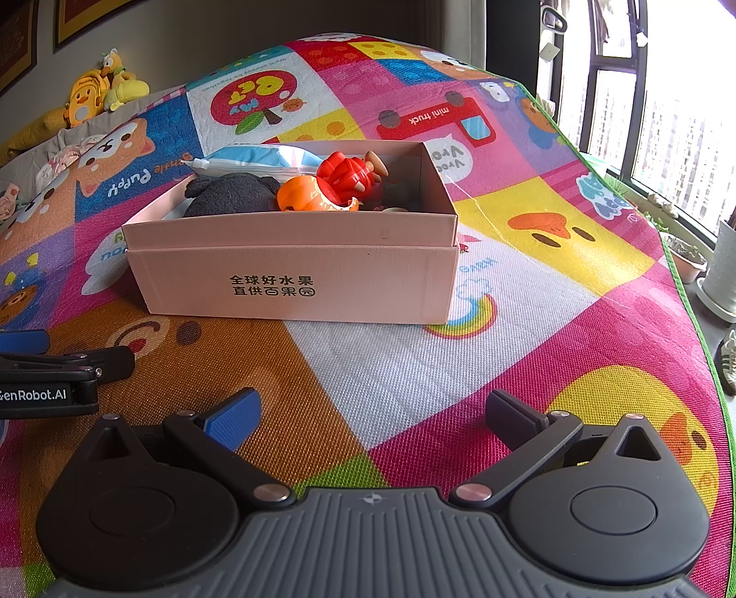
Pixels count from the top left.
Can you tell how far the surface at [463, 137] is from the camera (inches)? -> 16.0 inches
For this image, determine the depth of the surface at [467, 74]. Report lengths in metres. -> 0.459 metres
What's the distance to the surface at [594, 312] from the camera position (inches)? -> 8.0 inches
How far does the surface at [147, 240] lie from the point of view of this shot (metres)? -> 0.169 metres
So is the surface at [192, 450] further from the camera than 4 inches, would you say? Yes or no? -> no
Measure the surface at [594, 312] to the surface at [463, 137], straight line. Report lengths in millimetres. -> 310 millimetres
